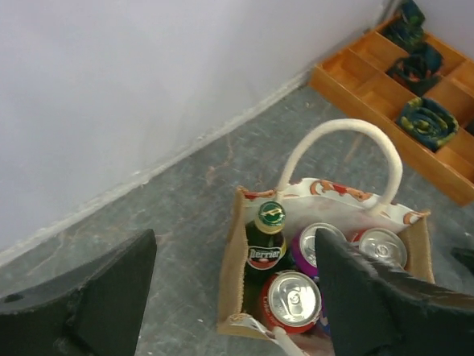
the can near (290, 295) L-R distance from jaws - Right: 6cm
Euclidean distance to the bottle near (268, 254) from fingertips - 19cm
gripper advance to level with the can near (290, 295) - 4cm
